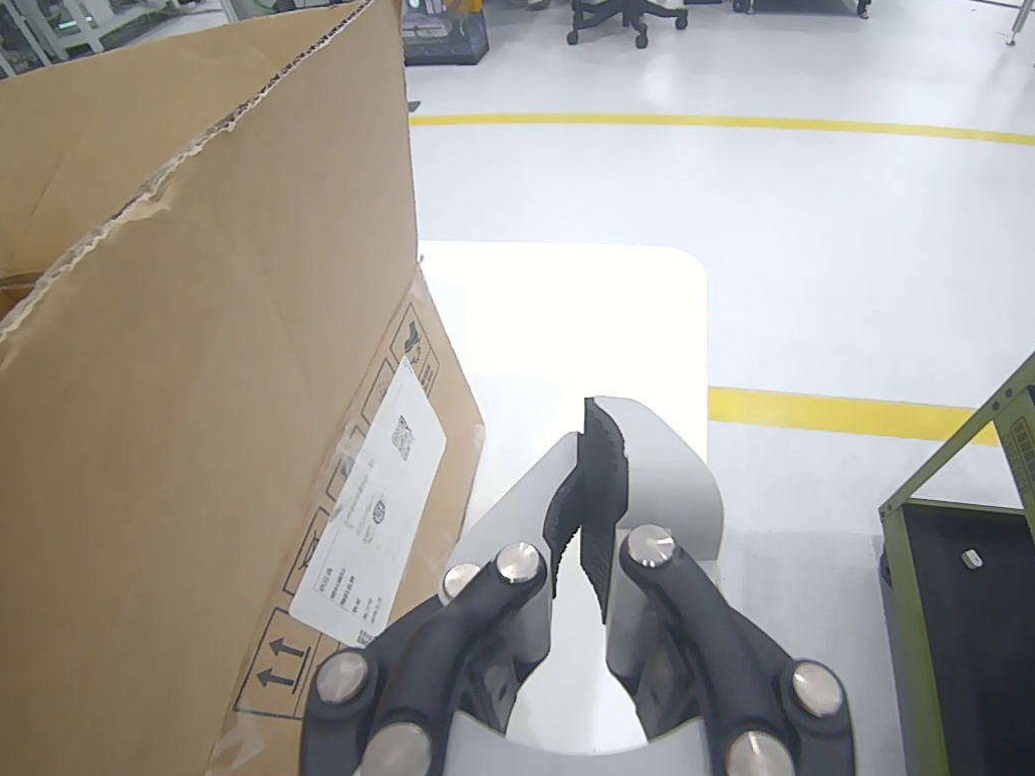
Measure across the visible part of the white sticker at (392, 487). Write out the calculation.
True size ≈ 12.6 cm
Edges: (329, 634), (429, 404)
Apparent size = sqrt((429 - 329)^2 + (634 - 404)^2) = 251 px
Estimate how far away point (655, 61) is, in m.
2.274
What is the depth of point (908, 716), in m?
0.755
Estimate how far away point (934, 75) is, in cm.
207.1
